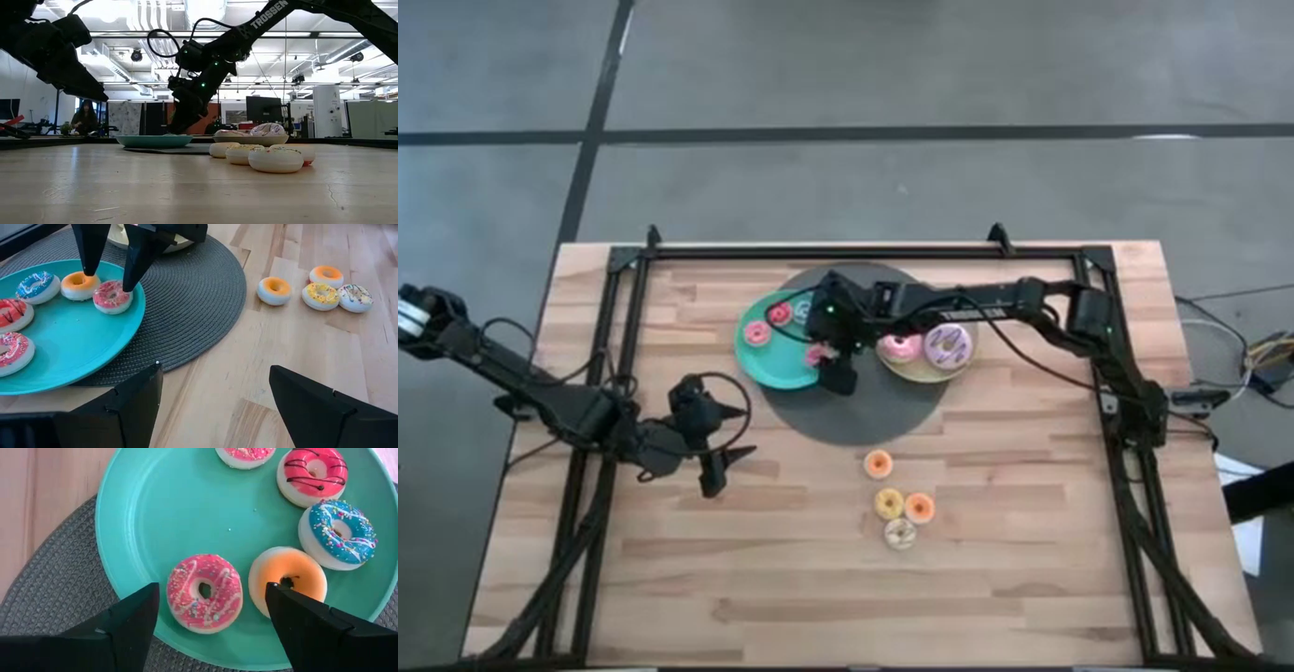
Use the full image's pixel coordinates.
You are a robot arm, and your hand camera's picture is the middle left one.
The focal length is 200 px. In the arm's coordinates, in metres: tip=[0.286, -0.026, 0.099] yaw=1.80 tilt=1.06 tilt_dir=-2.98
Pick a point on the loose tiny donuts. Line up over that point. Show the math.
Loose tiny donuts: pixel (320, 294)
Going straight down, the gripper lands at: (200, 427)
Offset right in the image ≈ 0.172 m
Offset up in the image ≈ 0.180 m
Image right, in the arm's axes = (cos(yaw), sin(yaw)) = (cos(1.80), sin(1.80)) = (-0.227, 0.974)
Image up, in the arm's axes = (-sin(yaw), cos(yaw)) = (-0.974, -0.227)
Move = offset right * image right + offset up * image up = 0.172 * (-0.227, 0.974) + 0.180 * (-0.974, -0.227) = (-0.214, 0.127) m
New position = tip + move = (0.286, -0.026) + (-0.214, 0.127) = (0.072, 0.101) m
Length of the move = sqrt((-0.214)^2 + 0.127^2) = 0.249 m
Lined up already (within 0.02 m)? 0.249 >= 0.02, so no
